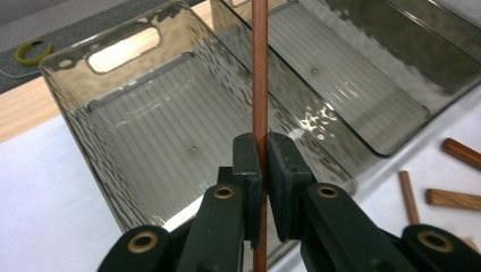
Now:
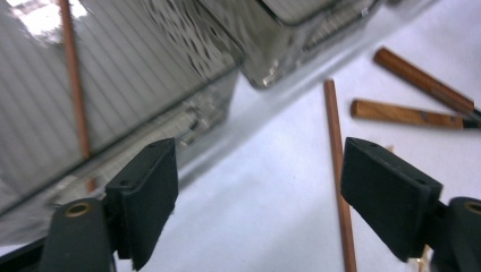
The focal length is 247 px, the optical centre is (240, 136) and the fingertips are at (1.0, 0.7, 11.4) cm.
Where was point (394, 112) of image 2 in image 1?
[468, 201]
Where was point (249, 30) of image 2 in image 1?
[344, 147]
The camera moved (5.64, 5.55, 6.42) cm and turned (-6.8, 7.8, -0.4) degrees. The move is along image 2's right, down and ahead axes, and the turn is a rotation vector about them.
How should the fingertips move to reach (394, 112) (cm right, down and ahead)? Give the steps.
Same point in image 1: (468, 201)
Lens distortion: small
Corrected for the turn = (468, 201) rotated by (6.8, -7.8, 0.4) degrees = (408, 167)
Disparity in y = 167 − 112 = 55 px
Pixels from centre = 167 − 136 = 31 px
Depth = (focal length × move down − pixels from centre × move ahead) / disparity = (247 × 5.55 − 31 × 6.42) / 55 = (1370.85 − 199.02) / 55 = 1171.83 / 55 = 21.3 cm
Right of the camera = (x − centre x) × depth / focal length = (394 − 240) × 21.3 / 247 = 13.3 cm
Down from the camera = (y − centre y) × depth / focal length = (112 − 136) × 21.3 / 247 = -2.1 cm
From the fingertips = (right, down, depth) − fingertips = (13.3, -2.1, 21.3) − (1.0, 0.7, 11.4) = (12.3, -2.8, 9.9) cm
Between the fingers? no
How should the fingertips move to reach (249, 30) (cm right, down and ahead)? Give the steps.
Same point in image 1: (344, 147)
Lens distortion: small
Corrected for the turn = (344, 147) rotated by (6.8, -7.8, 0.4) degrees = (306, 118)
Disparity in y = 118 − 30 = 88 px
Pixels from centre = 118 − 136 = -18 px
Depth = (focal length × move down − pixels from centre × move ahead) / disparity = (247 × 5.55 − (-18) × 6.42) / 88 = (1370.85 − (-115.56)) / 88 = 1486.41 / 88 = 16.9 cm
Right of the camera = (x − centre x) × depth / focal length = (249 − 240) × 16.9 / 247 = 0.6 cm
Down from the camera = (y − centre y) × depth / focal length = (30 − 136) × 16.9 / 247 = -7.3 cm
From the fingertips = (right, down, depth) − fingertips = (0.6, -7.3, 16.9) − (1.0, 0.7, 11.4) = (-0.4, -8.0, 5.5) cm
Between the fingers? no
